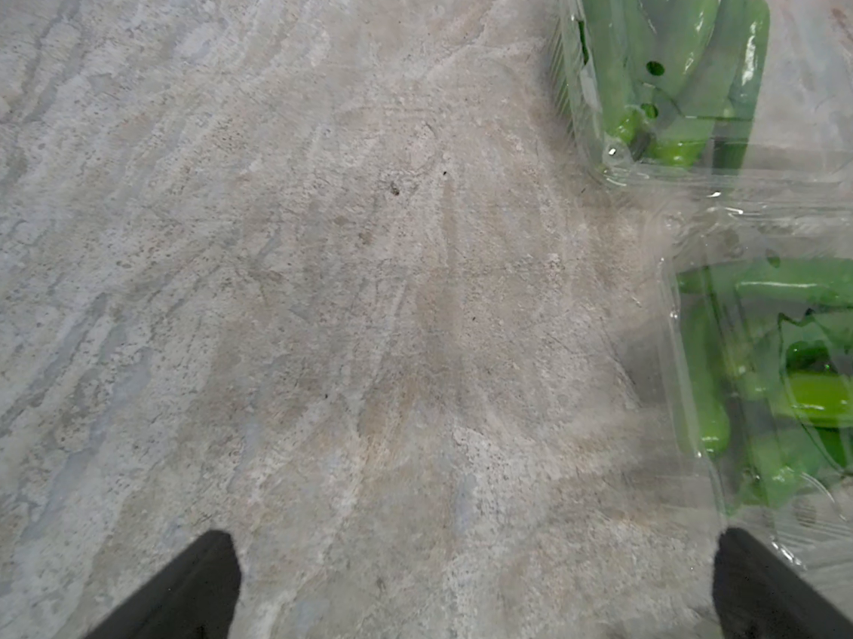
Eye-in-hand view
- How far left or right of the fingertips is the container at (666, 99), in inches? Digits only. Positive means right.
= 3.5
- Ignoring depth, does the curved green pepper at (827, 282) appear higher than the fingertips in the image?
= Yes
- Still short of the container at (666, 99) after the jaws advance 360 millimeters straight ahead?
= No
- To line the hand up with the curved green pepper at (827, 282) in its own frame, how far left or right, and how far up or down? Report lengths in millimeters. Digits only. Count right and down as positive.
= (155, 20)
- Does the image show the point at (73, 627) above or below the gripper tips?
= Below
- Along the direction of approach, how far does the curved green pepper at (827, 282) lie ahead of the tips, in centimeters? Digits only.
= 13.2
